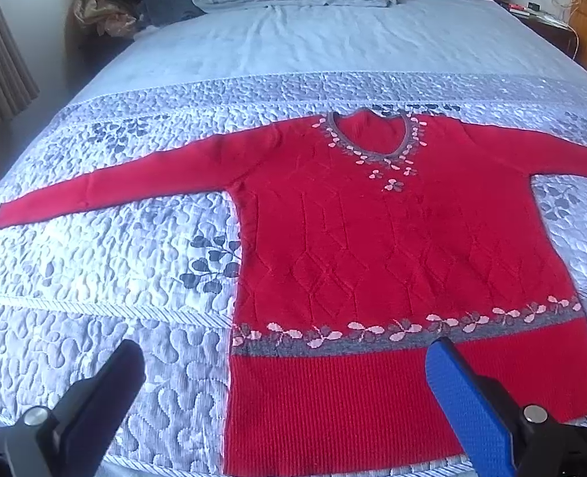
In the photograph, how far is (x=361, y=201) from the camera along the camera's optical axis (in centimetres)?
45.7

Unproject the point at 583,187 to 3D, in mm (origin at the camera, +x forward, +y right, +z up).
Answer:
(439, 491, 87)

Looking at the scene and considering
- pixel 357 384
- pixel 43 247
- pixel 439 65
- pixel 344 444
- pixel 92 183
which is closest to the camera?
pixel 344 444

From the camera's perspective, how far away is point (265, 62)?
84.6cm

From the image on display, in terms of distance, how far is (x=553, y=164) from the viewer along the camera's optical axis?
0.483m

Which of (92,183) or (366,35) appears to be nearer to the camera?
(92,183)

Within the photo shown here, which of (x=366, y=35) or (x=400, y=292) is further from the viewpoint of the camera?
(x=366, y=35)

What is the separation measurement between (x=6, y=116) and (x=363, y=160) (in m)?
1.221

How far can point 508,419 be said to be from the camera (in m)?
0.067

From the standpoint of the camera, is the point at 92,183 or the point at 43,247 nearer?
the point at 43,247

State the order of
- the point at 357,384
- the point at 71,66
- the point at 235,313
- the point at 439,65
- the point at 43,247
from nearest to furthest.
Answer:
the point at 357,384
the point at 235,313
the point at 43,247
the point at 439,65
the point at 71,66

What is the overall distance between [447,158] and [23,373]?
667mm

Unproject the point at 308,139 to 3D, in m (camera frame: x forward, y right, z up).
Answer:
(0.584, 0.026, 0.169)

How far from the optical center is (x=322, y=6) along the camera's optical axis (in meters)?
1.188

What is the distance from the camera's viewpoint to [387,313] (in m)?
0.335

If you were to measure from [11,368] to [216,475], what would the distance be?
0.268 metres

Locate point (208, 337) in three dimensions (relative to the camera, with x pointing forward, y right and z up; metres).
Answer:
(0.328, -0.083, -0.097)

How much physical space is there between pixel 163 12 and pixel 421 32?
103.9 centimetres

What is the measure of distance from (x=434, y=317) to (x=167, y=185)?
0.408m

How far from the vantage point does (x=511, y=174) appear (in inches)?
18.92

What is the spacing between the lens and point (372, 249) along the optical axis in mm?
398

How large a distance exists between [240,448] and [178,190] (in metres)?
0.367

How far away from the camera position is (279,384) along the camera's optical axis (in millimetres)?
292
